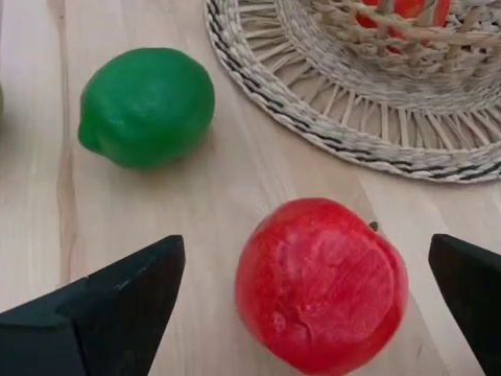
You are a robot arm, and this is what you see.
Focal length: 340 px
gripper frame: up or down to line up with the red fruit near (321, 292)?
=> Down.
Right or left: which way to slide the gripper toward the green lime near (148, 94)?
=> Left.
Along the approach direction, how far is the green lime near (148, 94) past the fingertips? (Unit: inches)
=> Approximately 3.8 in.
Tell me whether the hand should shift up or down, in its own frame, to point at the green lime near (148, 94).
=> Up.
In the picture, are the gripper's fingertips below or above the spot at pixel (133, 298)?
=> Above.
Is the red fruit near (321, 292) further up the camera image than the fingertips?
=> No.
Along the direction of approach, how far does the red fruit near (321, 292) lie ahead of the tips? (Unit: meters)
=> Approximately 0.010 m.
